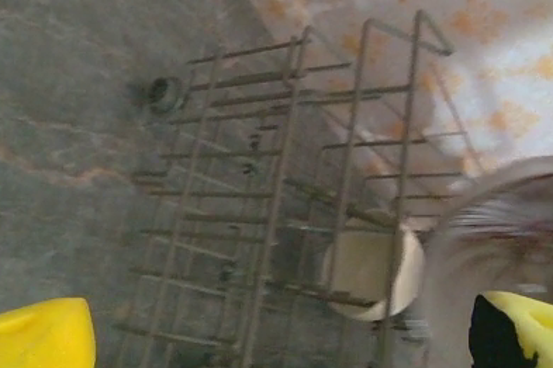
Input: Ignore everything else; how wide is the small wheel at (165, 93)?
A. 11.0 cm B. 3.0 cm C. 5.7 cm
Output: B
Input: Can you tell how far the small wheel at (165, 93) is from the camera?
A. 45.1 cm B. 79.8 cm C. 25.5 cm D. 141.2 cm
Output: A
